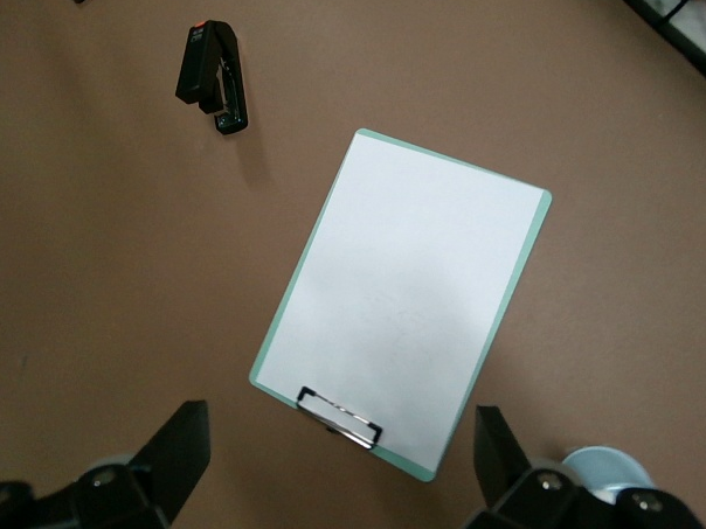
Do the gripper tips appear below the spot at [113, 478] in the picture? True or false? False.
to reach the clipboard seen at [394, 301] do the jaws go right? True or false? true
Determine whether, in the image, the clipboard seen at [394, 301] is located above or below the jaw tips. Above.
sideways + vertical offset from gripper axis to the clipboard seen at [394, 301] 3.3 centimetres right, 2.9 centimetres down.
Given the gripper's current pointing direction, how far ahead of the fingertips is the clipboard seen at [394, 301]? Approx. 30.4 centimetres.
